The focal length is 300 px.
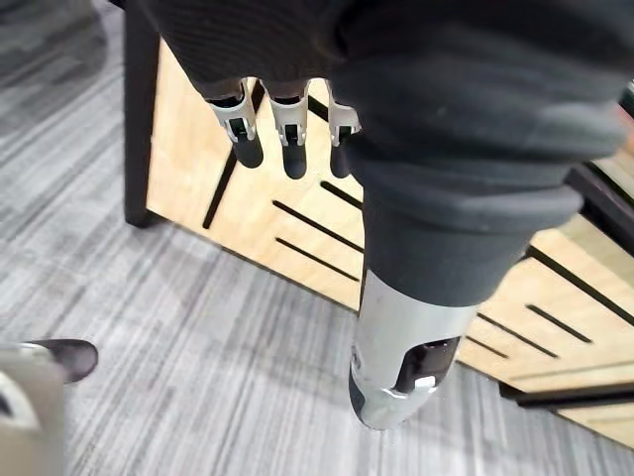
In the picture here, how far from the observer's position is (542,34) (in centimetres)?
4.4

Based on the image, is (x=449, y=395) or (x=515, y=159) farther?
(x=449, y=395)

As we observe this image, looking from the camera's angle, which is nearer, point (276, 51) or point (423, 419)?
point (276, 51)

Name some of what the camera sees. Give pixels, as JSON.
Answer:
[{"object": "wooden produce stand", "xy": [298, 228]}]

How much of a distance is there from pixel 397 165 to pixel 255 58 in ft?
0.148

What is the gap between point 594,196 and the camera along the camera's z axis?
0.971 ft

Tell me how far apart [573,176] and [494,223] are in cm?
31.0

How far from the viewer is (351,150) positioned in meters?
0.071

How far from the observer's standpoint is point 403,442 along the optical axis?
68.3 centimetres

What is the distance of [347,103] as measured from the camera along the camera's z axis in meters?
0.067

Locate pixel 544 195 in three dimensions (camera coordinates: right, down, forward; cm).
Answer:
(4.6, -1.1, 6.2)

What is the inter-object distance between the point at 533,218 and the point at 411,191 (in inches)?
1.05

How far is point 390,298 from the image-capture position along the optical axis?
0.079 metres

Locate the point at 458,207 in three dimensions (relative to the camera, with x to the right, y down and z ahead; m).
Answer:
(0.027, -0.008, 0.061)

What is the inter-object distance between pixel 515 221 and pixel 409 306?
0.031 metres

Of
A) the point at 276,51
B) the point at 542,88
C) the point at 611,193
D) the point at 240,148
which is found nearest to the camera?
the point at 542,88

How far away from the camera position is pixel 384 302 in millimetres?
80

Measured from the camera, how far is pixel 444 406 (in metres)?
0.771
